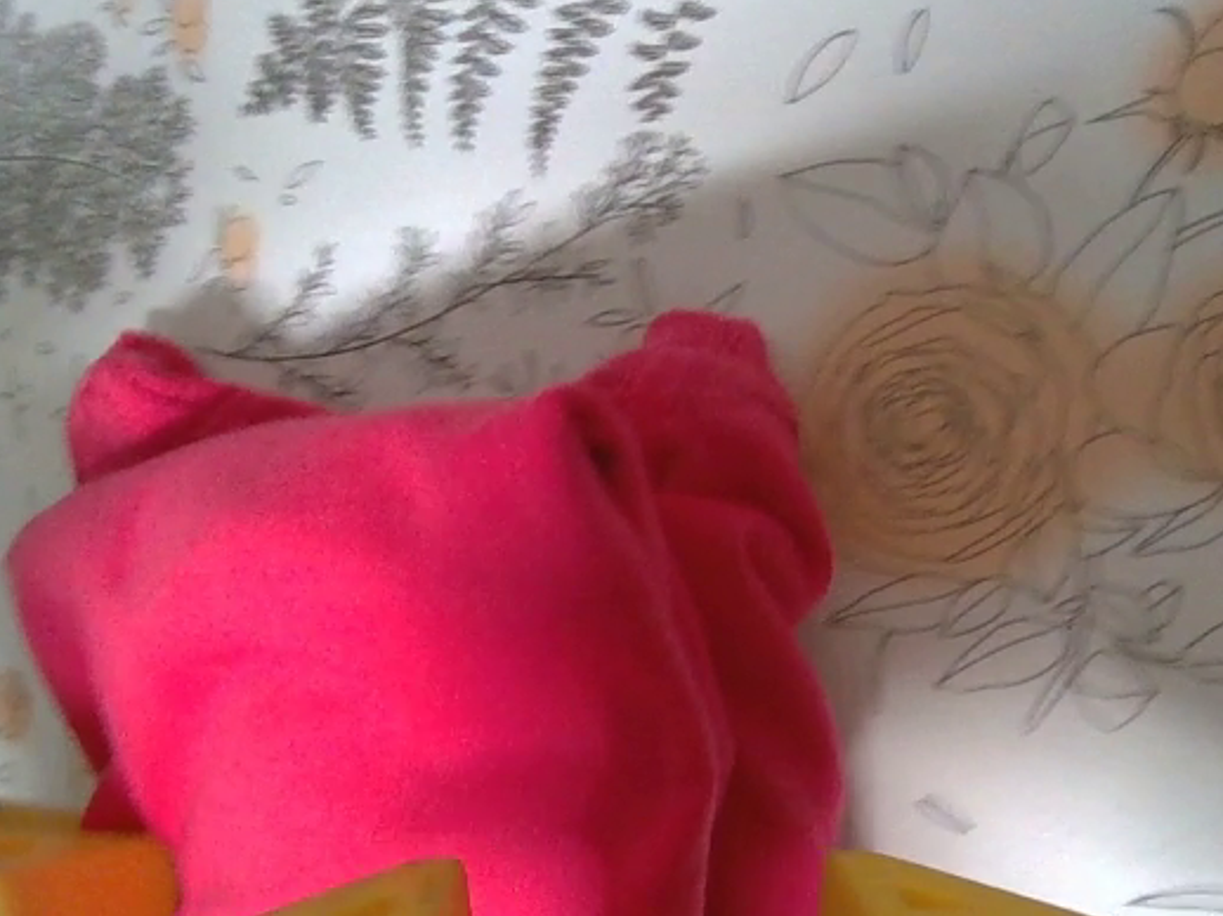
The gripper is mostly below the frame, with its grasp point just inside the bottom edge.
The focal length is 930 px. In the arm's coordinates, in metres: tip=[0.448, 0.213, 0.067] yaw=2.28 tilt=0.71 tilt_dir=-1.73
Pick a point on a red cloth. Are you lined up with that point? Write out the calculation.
Red cloth: pixel (482, 636)
Going straight down, the gripper lands at: (754, 837)
Error right in the picture ≈ -0.027 m
Error up in the picture ≈ 0.027 m
Picture right, in the arm's axes = (cos(yaw), sin(yaw)) = (cos(2.28), sin(2.28)) = (-0.651, 0.759)
Picture up, in the arm's axes = (-sin(yaw), cos(yaw)) = (-0.759, -0.651)
Move = error right × picture right + error up × picture up = -0.027 × (-0.651, 0.759) + 0.027 × (-0.759, -0.651) = (-0.003, -0.038) m
Goal = tip + move = (0.448, 0.213) + (-0.003, -0.038) = (0.445, 0.175) m
Length of the move = √((-0.003)² + (-0.038)²) = 0.038 m
Lined up (within 0.02 m)? 0.038 ≥ 0.02, so no
